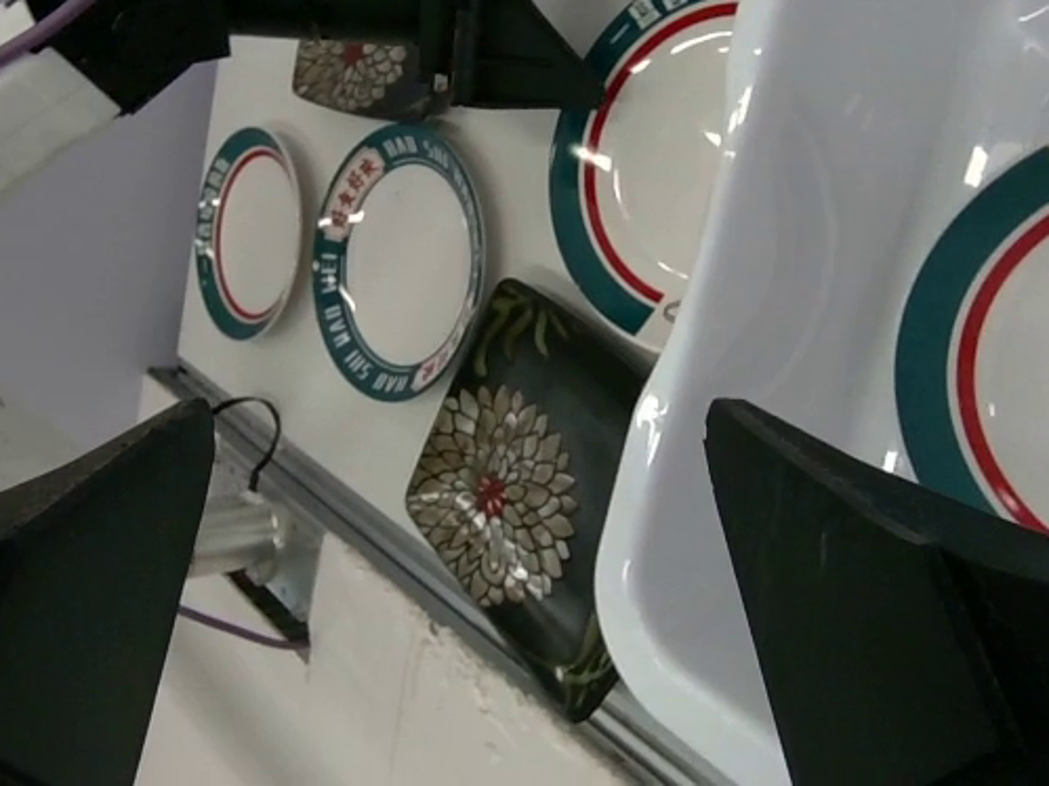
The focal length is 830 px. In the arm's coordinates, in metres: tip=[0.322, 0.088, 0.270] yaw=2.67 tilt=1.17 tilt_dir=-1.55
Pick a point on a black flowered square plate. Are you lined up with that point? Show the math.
Black flowered square plate: at (513, 476)
Going straight down, the gripper lands at: (955, 387)
Gap right in the image: about -0.258 m
Gap up in the image: about -0.057 m
Image right, in the arm's axes = (cos(yaw), sin(yaw)) = (cos(2.67), sin(2.67)) = (-0.891, 0.454)
Image up, in the arm's axes = (-sin(yaw), cos(yaw)) = (-0.454, -0.891)
Move = gap right * image right + gap up * image up = -0.258 * (-0.891, 0.454) + (-0.057) * (-0.454, -0.891) = (0.256, -0.066) m
New position = tip + move = (0.322, 0.088) + (0.256, -0.066) = (0.578, 0.022) m
Distance to move = sqrt(0.256^2 + (-0.066)^2) = 0.264 m
Lined up (within 0.02 m)? 0.264 >= 0.02, so no
